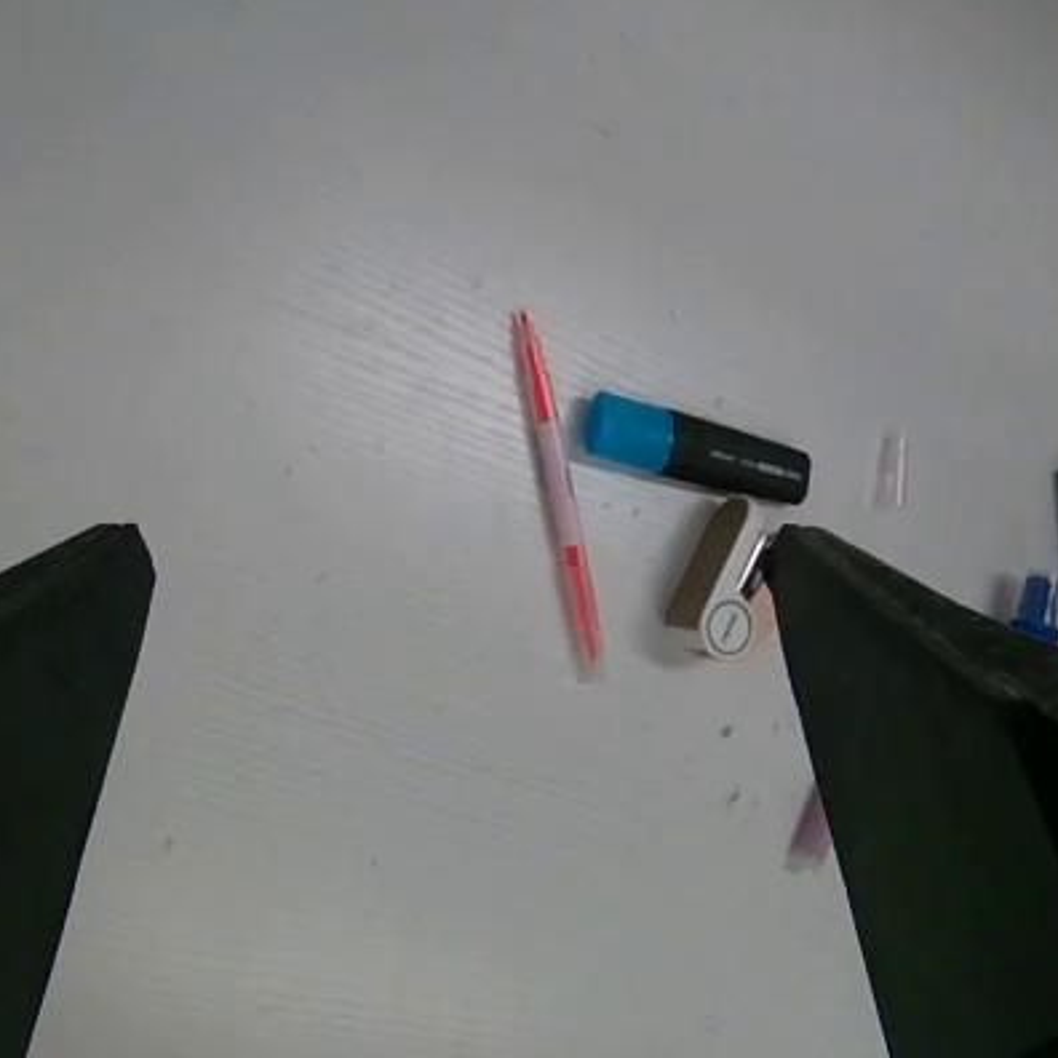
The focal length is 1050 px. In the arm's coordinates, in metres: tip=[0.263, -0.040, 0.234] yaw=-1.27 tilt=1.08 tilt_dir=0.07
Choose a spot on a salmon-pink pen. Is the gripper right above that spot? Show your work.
Salmon-pink pen: at (541, 404)
Spot straight below the gripper: (226, 570)
Offset right in the image ≈ 0.116 m
Offset up in the image ≈ 0.063 m
Image right, in the arm's axes = (cos(yaw), sin(yaw)) = (cos(-1.27), sin(-1.27)) = (0.296, -0.955)
Image up, in the arm's axes = (-sin(yaw), cos(yaw)) = (0.955, 0.296)
Move = offset right × image right + offset up × image up = 0.116 × (0.296, -0.955) + 0.063 × (0.955, 0.296) = (0.095, -0.092) m
New position = tip + move = (0.263, -0.040) + (0.095, -0.092) = (0.358, -0.132) m
Distance to move = √(0.095² + (-0.092)²) = 0.132 m
Lined up (within 0.02 m)? 0.132 ≥ 0.02, so no
